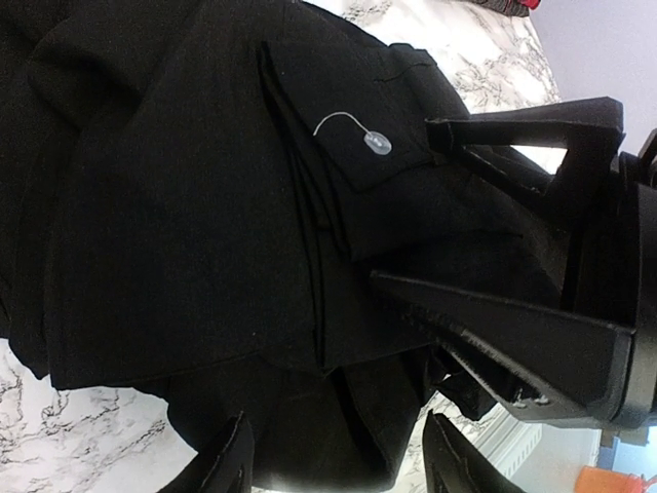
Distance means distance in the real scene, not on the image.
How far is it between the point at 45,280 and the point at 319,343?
0.10 m

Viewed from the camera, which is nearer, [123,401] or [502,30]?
[123,401]

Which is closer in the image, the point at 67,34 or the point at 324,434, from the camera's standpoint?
the point at 67,34

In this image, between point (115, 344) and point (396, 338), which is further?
point (396, 338)

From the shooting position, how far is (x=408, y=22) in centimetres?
26.4

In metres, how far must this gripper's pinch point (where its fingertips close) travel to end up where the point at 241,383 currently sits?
0.05

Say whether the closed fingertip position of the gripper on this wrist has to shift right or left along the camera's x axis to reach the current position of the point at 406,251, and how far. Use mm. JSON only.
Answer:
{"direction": "right", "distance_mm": 25}

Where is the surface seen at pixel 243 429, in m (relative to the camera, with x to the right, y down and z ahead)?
(-0.025, 0.049, 0.085)

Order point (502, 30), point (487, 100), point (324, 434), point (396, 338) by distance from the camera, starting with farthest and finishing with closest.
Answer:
1. point (502, 30)
2. point (487, 100)
3. point (324, 434)
4. point (396, 338)

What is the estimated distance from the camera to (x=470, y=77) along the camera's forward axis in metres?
0.31

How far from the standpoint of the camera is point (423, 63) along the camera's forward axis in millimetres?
174

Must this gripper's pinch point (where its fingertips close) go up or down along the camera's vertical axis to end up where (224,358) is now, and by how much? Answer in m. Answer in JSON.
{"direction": "up", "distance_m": 0.021}

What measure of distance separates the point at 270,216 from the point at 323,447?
0.466ft

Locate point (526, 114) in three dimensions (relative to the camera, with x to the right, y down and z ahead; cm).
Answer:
(7.2, -5.2, 11.0)

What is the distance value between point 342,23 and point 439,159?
0.11 m

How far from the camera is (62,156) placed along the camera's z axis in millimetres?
116

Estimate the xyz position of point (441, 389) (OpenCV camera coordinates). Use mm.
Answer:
(75, 96, 223)

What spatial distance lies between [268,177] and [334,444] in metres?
0.16

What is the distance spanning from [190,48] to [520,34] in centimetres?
51.9

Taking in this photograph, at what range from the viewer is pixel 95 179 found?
0.09m

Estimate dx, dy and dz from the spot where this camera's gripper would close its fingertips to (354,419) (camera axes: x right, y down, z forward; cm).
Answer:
(1.1, 4.5, 9.6)

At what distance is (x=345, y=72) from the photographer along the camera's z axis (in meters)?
0.13

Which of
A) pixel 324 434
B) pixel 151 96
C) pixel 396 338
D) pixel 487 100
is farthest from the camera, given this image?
pixel 487 100

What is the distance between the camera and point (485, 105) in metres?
0.32

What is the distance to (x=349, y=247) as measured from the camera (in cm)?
11.2

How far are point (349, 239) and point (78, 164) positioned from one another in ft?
0.32

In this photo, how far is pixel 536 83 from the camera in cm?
40.3
